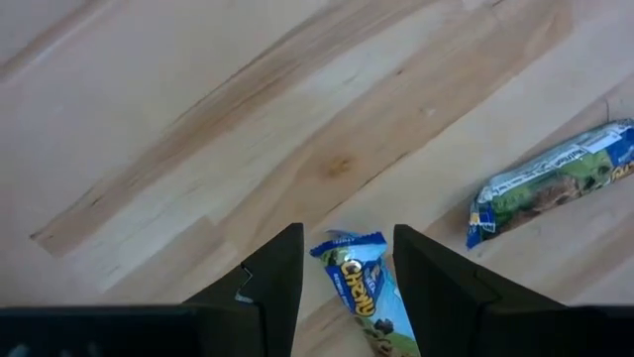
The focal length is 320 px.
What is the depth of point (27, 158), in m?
0.144
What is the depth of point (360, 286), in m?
0.165
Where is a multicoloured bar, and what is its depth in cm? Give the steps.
Location: (551, 182)
Endpoints: (537, 156), (560, 204)
Span in pixels = √((560 - 537)² + (204 - 156)²) = 53 px
Actual span ≈ 3.0 cm
Depth = focal length · actual span / span in pixels = 320 · 3.0 / 53 = 18.1 cm
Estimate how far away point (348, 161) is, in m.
0.170
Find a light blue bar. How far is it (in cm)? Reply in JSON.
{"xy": [363, 294], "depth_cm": 16.7}
